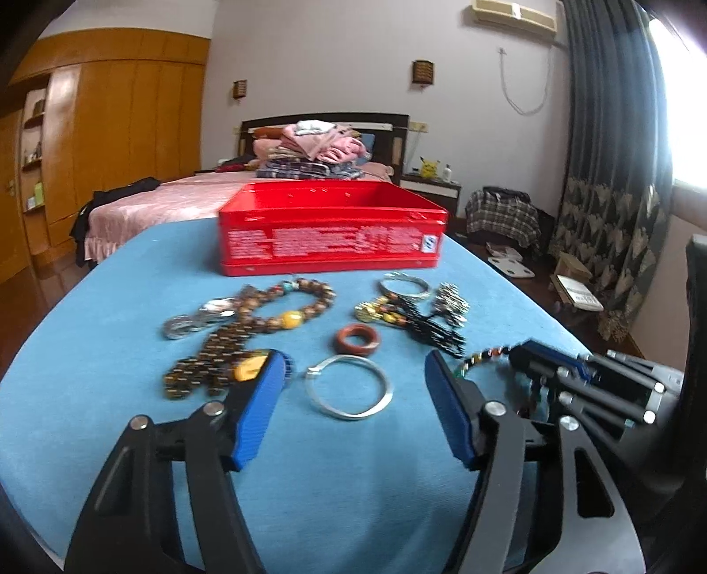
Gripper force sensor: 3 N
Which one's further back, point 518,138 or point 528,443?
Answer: Point 518,138
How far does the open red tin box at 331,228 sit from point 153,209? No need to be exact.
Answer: About 36 in
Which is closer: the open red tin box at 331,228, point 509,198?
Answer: The open red tin box at 331,228
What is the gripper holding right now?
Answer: Nothing; its jaws are open.
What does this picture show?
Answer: An open gripper faces a blue-topped table with bracelets, rings and other jewelry in front of a red box, in a bedroom.
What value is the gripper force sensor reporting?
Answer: 3 N
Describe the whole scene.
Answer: A blue table in a bedroom holds a red box with beaded bracelets, a silver bangle, a reddish-brown ring and other jewelry spread in front of it, and the dark jaws of a gripper reach in from the near edge. Behind the table is a bed with pink bedding and a pile of folded fabrics. There are wooden wardrobes on the left and a dark patterned curtain by a bright window on the right.
